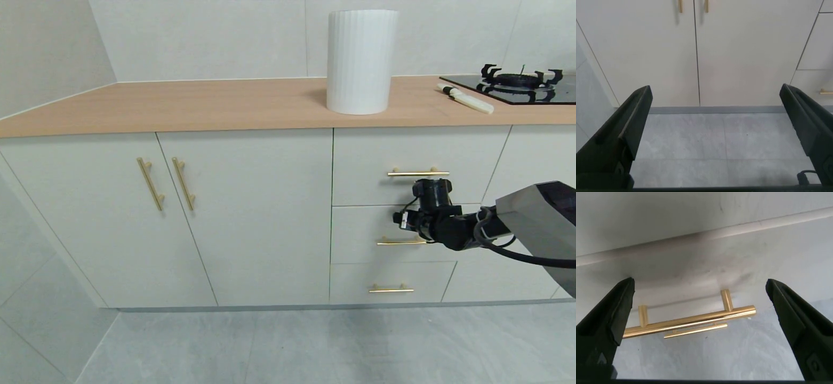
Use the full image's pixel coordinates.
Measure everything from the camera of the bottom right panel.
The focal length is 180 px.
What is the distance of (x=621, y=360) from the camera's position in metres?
0.600

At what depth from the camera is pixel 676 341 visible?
62.5 centimetres

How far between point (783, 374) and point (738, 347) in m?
0.165

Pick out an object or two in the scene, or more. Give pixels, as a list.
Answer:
- gold handle (689, 321)

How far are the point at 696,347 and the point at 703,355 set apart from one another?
0.114ft

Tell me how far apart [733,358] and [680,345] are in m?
0.187

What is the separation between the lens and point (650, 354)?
0.611 m

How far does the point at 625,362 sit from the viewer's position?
0.603 m

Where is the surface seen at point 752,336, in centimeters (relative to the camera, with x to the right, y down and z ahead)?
(16.6, 17.2, 63.3)

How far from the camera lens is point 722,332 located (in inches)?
25.06

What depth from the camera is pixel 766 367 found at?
60.4 cm

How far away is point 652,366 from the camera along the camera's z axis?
598mm

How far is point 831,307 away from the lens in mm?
669

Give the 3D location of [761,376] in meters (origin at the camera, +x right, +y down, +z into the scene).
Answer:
(0.188, 0.295, 0.596)

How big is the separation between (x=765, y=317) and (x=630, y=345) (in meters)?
0.505
